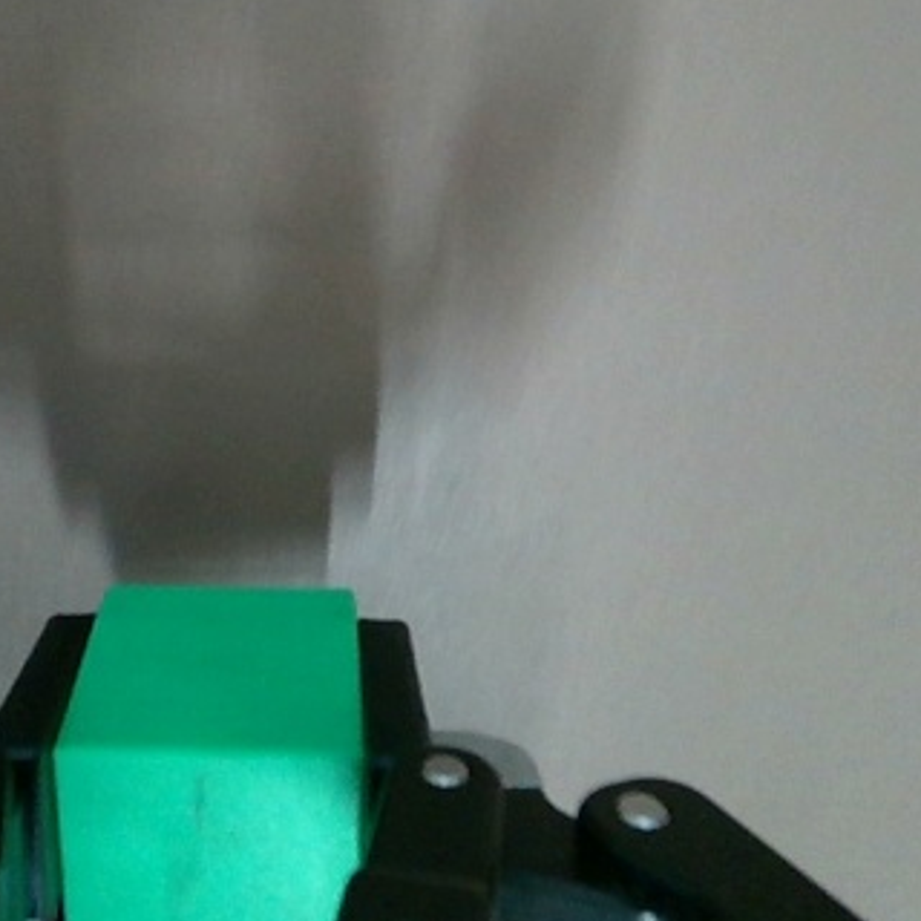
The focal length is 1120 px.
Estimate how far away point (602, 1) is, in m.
0.154
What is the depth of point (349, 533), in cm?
18.8
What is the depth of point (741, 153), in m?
0.162
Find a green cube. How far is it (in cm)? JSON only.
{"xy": [205, 787], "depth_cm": 11.9}
